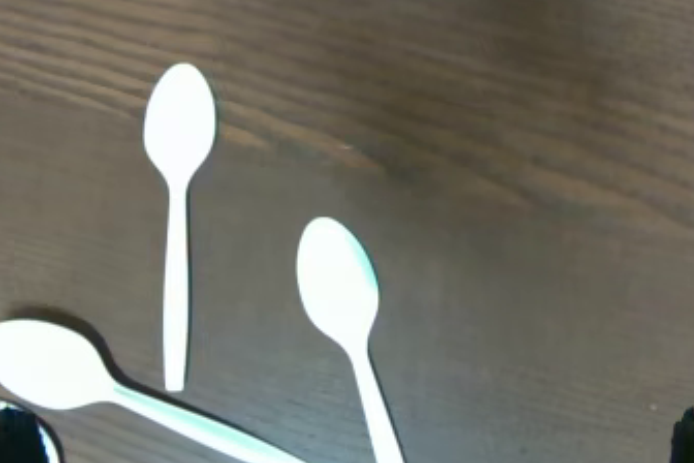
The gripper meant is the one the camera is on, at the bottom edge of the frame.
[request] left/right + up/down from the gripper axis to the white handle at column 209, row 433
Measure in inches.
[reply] The gripper should go 2.7 in left and 6.5 in down.
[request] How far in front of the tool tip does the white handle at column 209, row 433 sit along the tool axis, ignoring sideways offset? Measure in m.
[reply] 0.172 m forward.
